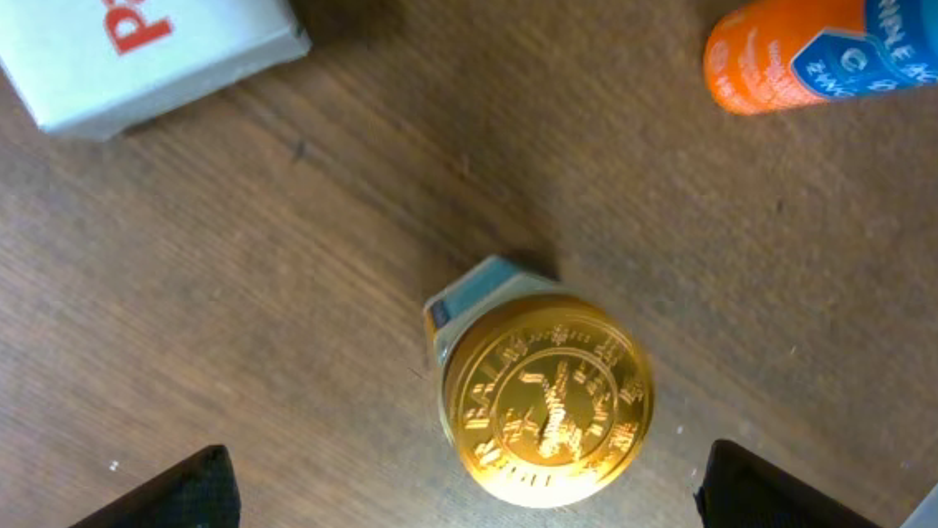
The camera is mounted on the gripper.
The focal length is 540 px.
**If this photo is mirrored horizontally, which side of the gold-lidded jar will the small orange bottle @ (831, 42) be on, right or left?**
Left.

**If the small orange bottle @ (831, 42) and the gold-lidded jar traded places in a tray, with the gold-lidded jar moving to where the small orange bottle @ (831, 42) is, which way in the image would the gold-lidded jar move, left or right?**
Right.

